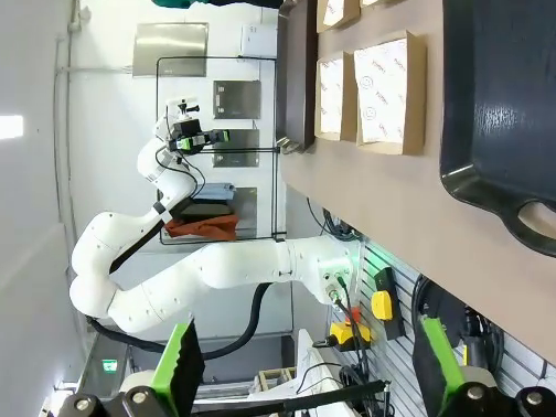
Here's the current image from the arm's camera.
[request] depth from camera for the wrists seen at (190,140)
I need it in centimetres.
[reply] 96.5 centimetres.
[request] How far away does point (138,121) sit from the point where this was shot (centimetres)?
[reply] 408.2 centimetres.
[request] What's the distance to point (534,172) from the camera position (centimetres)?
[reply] 26.9 centimetres.
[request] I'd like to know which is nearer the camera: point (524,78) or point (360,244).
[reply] Point (524,78).
